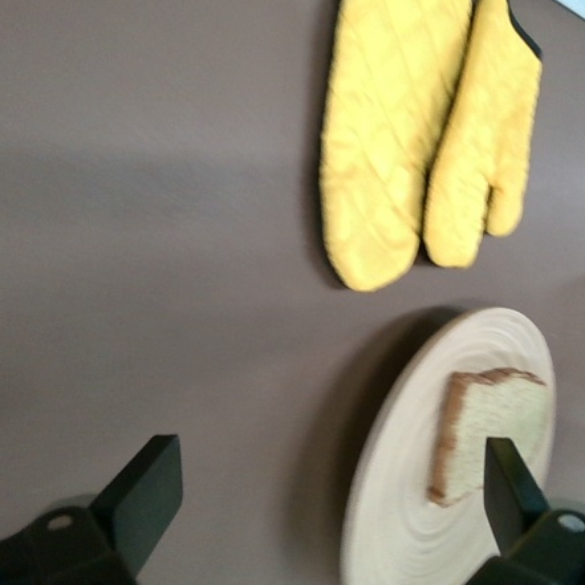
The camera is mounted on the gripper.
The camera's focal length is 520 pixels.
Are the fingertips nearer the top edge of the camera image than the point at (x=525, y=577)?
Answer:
yes
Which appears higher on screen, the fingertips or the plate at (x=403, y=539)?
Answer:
the fingertips
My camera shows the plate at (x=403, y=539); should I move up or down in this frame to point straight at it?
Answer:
down
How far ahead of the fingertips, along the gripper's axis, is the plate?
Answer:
roughly 22.6cm
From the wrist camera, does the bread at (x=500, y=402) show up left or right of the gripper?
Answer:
right
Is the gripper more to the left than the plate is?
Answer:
yes
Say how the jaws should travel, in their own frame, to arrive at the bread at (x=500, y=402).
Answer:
right by 12.8cm / down by 7.6cm / forward by 27.7cm
